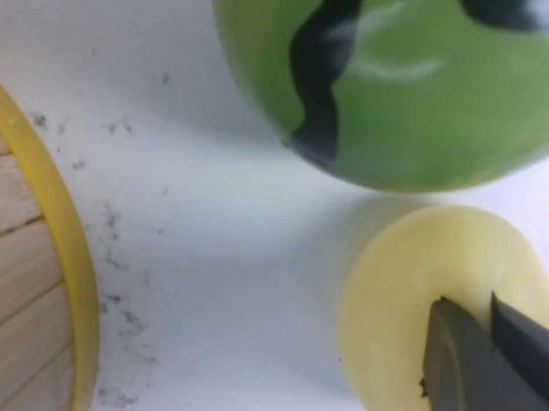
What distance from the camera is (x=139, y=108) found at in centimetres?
13.8

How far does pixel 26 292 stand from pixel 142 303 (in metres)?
0.036

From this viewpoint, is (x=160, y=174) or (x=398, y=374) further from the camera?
(x=160, y=174)

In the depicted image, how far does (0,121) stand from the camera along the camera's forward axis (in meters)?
0.132

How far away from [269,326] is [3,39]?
0.106 metres

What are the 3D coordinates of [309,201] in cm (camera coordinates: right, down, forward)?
(0.9, -0.1, 13.9)

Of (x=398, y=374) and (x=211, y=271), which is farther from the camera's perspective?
(x=211, y=271)

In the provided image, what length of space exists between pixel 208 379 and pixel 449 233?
0.082 meters

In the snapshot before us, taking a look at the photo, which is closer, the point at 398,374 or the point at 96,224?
the point at 398,374

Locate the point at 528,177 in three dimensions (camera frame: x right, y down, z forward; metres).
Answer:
(0.064, -0.007, 0.133)

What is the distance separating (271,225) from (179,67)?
0.048m

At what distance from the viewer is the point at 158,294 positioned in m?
0.148

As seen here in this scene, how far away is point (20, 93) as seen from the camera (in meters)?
0.140

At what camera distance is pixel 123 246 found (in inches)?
5.76

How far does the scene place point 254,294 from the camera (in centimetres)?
14.6

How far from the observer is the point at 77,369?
0.142 metres

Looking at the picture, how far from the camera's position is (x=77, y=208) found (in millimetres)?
145

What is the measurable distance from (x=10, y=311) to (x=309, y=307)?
75mm

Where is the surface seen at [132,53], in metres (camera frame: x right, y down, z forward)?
(-0.037, -0.039, 0.135)

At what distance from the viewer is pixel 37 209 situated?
5.23 inches

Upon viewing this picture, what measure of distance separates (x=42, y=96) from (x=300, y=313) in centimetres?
9.2
